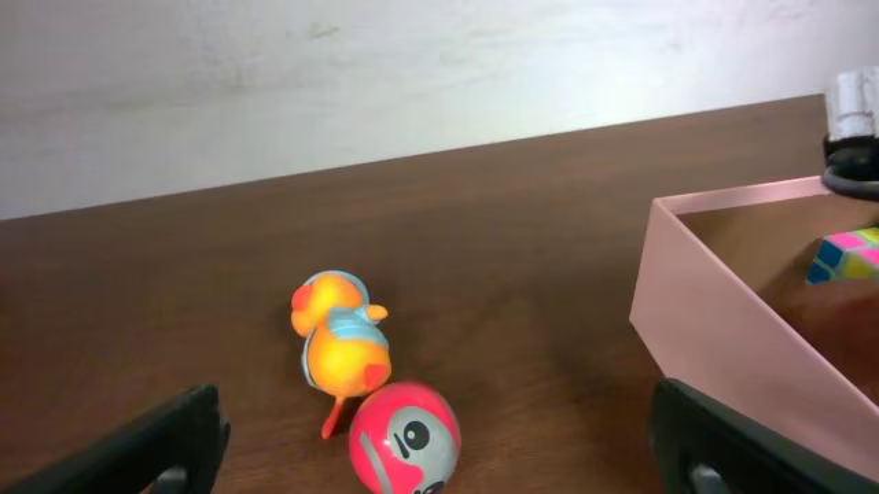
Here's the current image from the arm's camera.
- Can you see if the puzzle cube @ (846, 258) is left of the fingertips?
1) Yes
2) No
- 2
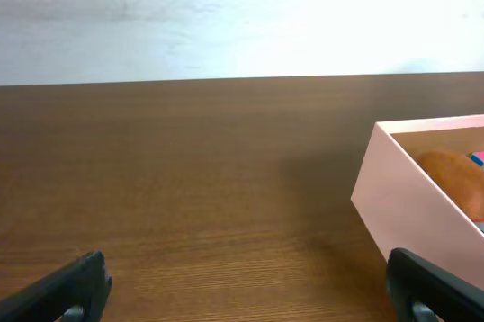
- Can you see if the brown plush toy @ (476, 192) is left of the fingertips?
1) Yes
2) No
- 2
